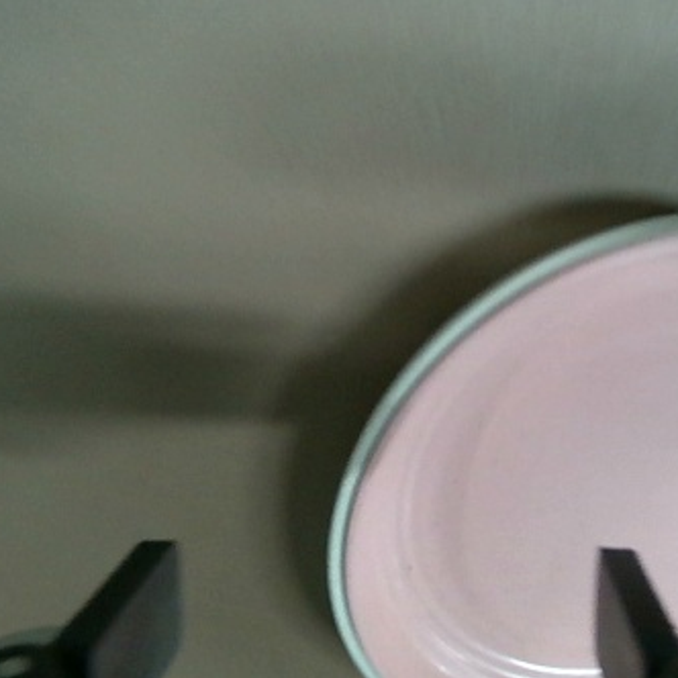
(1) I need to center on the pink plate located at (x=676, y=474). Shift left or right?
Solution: Right
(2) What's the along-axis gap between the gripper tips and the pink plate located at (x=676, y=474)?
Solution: 0.089 metres
